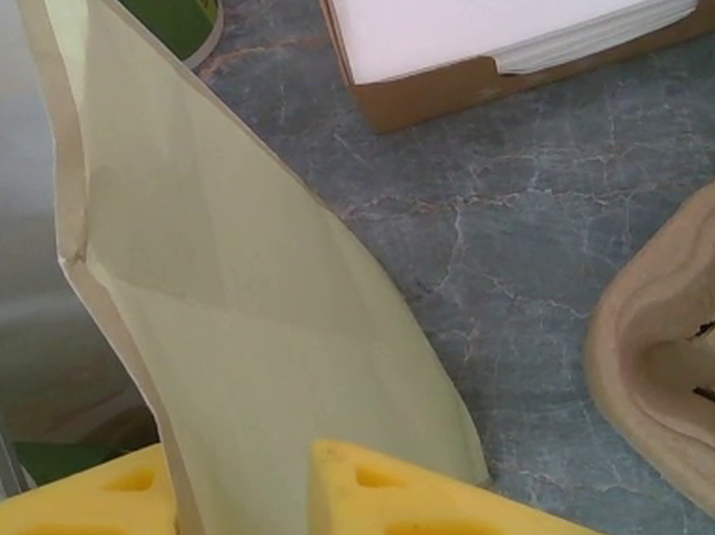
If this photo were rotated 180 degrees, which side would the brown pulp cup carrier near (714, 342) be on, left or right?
left
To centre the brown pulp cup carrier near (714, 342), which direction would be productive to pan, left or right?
right
